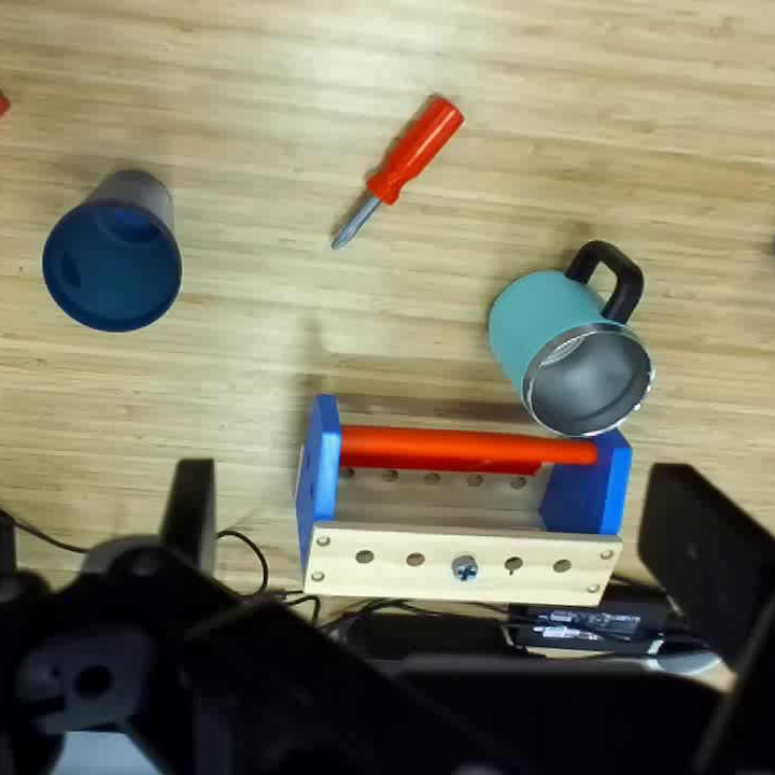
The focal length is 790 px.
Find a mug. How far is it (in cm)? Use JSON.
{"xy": [567, 348], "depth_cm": 61.0}
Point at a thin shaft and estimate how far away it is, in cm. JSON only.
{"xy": [370, 202], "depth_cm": 59.5}
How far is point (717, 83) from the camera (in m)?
0.576
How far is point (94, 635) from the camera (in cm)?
11.1
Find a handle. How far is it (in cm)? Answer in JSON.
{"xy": [428, 136], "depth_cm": 56.2}
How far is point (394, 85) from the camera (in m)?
0.567
